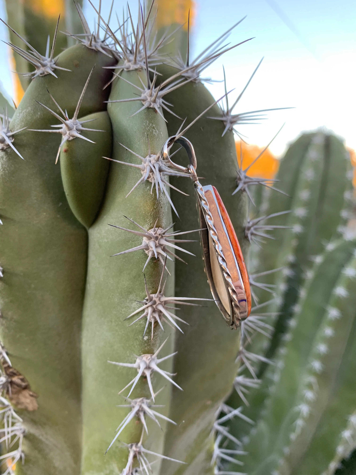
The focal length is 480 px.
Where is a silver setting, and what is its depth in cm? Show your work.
Location: (207, 233)
Opposite edges: (176, 136), (237, 327)
Span in pixels = √((237 − 176)² + (327 − 136)²) = 201 px
Physical span ≈ 4.7 cm
Depth = focal length × physical span / span in pixels = 480 × 4.7 / 201 = 11.2 cm
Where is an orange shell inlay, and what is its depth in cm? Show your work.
Location: (235, 249)
Opposite edges: (213, 186), (248, 314)
Span in pixels = √((248 − 213)² + (314 − 186)²) = 133 px
Physical span ≈ 3.1 cm
Depth = focal length × physical span / span in pixels = 480 × 3.1 / 133 = 11.2 cm
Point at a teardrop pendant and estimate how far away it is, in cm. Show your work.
Location: (218, 245)
Opposite edges: (181, 137), (242, 319)
Span in pixels = √((242 − 181)² + (319 − 137)²) = 192 px
Physical span ≈ 4.5 cm
Depth = focal length × physical span / span in pixels = 480 × 4.5 / 192 = 11.2 cm
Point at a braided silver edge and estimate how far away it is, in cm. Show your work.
Location: (217, 246)
Opposite edges: (190, 165), (237, 326)
Span in pixels = √((237 − 190)² + (326 − 165)²) = 168 px
Physical span ≈ 3.9 cm
Depth = focal length × physical span / span in pixels = 480 × 3.9 / 168 = 11.1 cm
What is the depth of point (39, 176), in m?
0.125
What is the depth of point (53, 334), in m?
0.133
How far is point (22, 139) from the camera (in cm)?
12.2
